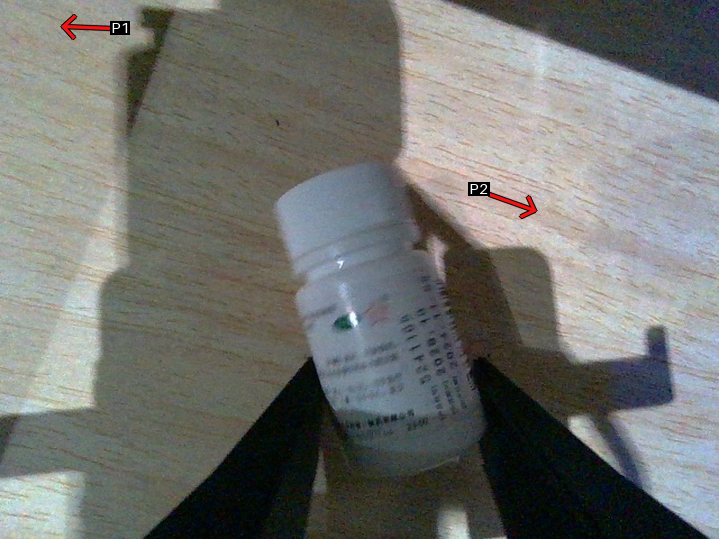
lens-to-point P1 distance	0.105 metres
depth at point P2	0.115 metres
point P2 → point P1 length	0.123 metres
